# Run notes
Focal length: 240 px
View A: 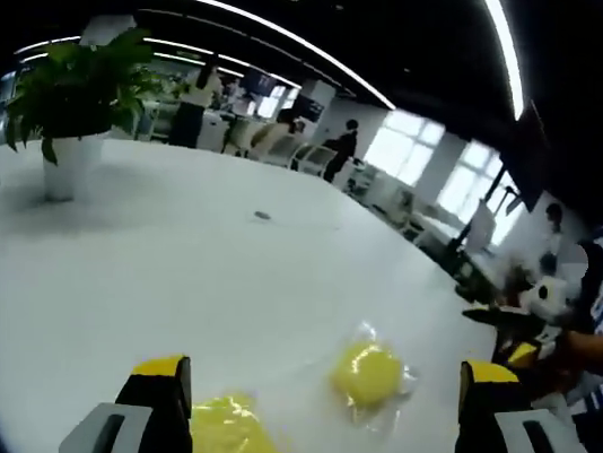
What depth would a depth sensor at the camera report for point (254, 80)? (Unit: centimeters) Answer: around 275 cm
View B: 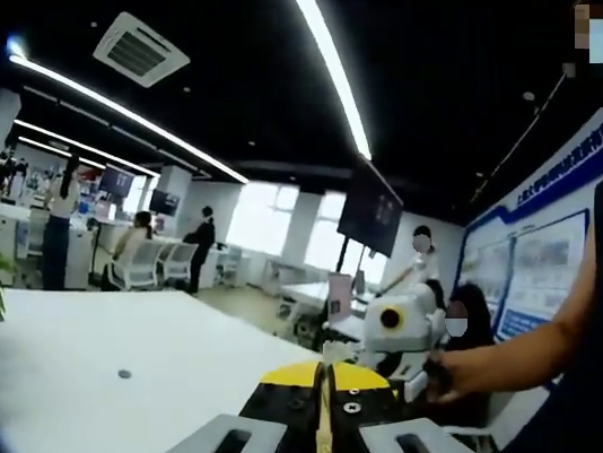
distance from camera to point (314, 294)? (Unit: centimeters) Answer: around 229 cm
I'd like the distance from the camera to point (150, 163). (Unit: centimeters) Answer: around 548 cm
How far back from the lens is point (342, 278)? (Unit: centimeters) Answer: around 116 cm
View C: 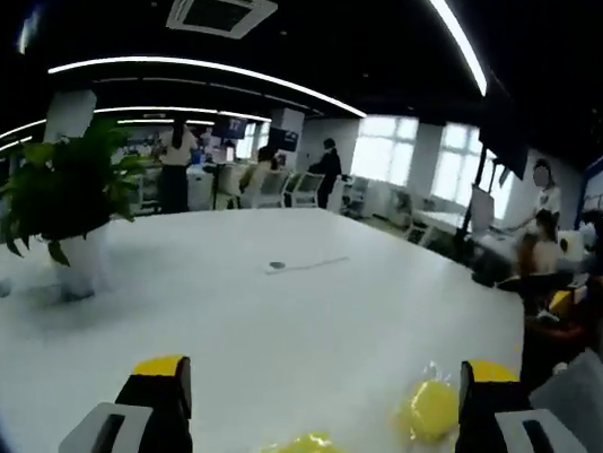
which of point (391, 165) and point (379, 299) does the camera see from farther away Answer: point (391, 165)
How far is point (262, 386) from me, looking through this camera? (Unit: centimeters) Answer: around 24 cm
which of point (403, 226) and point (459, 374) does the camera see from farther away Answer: point (403, 226)
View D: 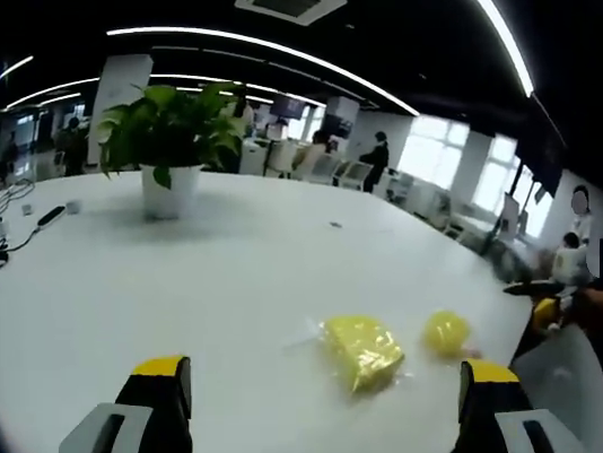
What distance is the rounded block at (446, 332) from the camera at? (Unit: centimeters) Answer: around 29 cm
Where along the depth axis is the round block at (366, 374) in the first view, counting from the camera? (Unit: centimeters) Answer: around 22 cm
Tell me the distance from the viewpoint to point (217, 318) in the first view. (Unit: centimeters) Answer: around 26 cm
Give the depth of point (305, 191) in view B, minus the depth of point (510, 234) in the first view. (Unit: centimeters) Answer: 233 cm
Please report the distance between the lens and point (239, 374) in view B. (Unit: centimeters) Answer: around 58 cm
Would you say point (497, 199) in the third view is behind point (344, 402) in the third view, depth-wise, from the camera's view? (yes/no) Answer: yes
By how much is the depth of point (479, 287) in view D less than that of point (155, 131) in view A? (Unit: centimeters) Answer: 178 cm
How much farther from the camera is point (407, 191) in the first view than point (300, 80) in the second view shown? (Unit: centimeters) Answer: 216 cm
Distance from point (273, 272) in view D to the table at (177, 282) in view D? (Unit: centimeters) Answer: around 16 cm
